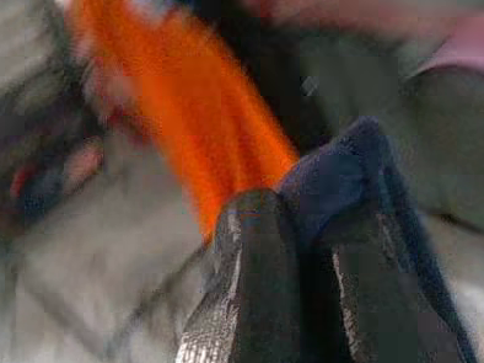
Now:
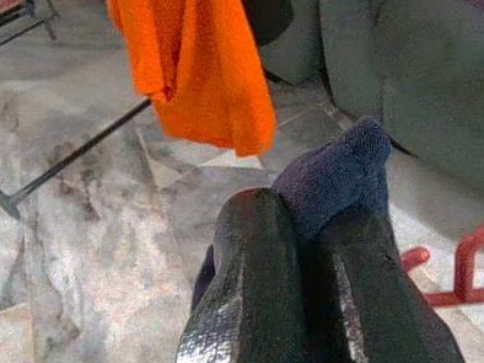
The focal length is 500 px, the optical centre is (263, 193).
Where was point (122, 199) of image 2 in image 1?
hidden
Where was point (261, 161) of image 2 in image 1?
hidden
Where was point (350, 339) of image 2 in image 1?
on the gripper
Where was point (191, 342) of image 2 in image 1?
on the gripper
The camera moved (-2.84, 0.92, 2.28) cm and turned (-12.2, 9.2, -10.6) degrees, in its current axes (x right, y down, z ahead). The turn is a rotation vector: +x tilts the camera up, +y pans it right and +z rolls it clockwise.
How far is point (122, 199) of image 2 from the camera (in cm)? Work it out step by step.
In image 1: hidden, so can't triangulate
Estimated depth ≈ 107.2 cm
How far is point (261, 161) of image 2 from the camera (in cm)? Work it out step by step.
In image 1: hidden, so can't triangulate
Estimated depth ≈ 112.4 cm
